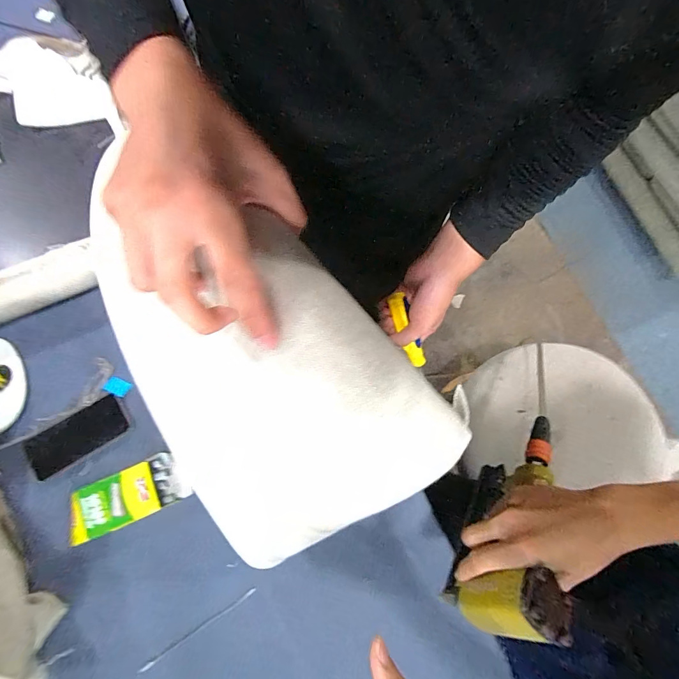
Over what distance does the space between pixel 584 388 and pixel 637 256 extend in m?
1.082

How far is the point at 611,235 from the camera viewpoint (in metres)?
1.489

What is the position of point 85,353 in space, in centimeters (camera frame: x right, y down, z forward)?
(-44.1, 2.4, 62.1)

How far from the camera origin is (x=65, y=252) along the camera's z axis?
0.572m

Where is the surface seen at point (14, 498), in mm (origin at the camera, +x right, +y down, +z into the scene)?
(-515, 253, 569)

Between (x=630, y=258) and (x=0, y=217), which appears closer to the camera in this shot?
(x=0, y=217)

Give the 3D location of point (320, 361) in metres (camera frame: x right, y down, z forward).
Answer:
(-0.012, 0.013, 0.213)

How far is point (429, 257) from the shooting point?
0.462 m

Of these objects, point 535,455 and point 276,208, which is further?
point 535,455

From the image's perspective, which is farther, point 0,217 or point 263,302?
point 0,217

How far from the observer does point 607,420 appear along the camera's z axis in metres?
0.806

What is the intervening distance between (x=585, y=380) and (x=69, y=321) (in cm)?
107.8

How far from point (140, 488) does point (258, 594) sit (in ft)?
0.789

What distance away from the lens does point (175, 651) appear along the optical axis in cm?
52.0

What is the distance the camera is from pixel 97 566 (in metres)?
0.547

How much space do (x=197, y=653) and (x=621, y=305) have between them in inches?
70.97

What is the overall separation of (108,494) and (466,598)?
51.1cm

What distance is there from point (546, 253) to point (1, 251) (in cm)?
165.2

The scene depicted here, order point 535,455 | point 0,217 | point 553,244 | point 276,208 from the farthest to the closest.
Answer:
1. point 553,244
2. point 0,217
3. point 535,455
4. point 276,208

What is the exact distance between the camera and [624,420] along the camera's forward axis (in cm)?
79.8

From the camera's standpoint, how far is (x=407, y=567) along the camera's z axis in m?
0.550

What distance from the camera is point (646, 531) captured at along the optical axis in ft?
1.019

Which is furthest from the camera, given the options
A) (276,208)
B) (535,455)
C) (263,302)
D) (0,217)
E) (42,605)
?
(0,217)
